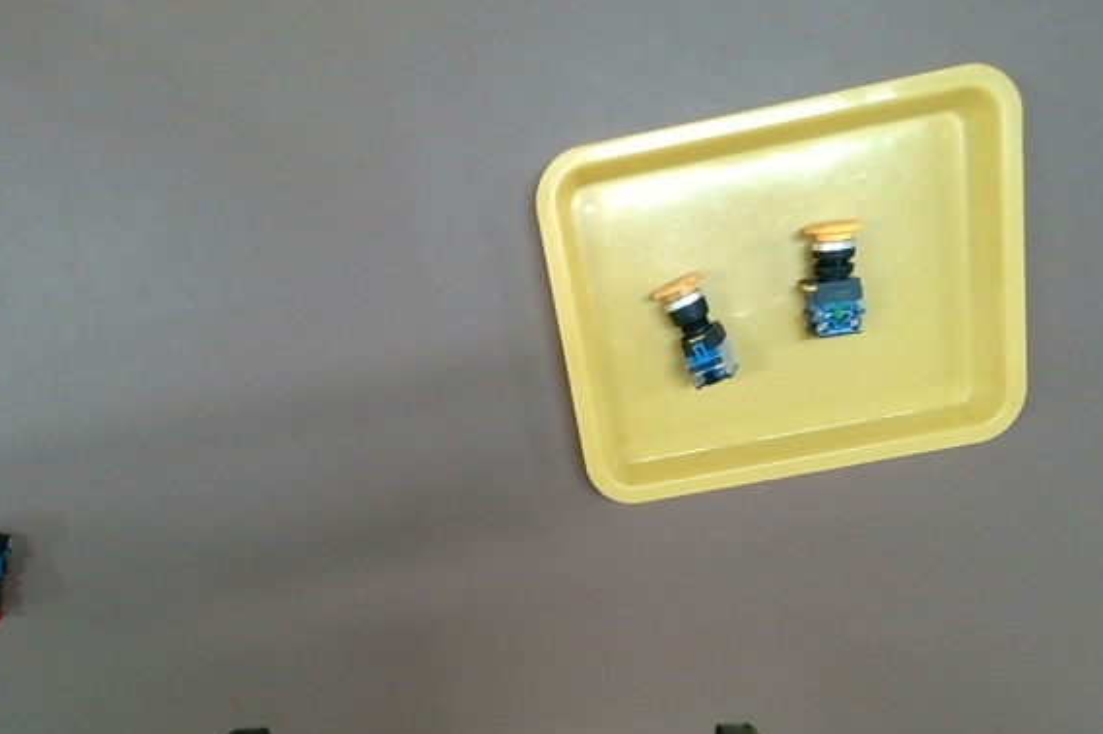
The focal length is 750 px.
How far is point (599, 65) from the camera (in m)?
0.523
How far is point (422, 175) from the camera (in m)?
0.547
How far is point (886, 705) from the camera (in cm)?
66.3
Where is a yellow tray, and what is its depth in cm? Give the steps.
Position in the image: (917, 154)
Edge pixels: (562, 331), (1022, 244)
Apparent size = √((1022 - 562)² + (331 - 244)²) = 468 px
Real size ≈ 32.9 cm
Distance = focal length · real size / apparent size = 750 · 32.9 / 468 = 52.7 cm
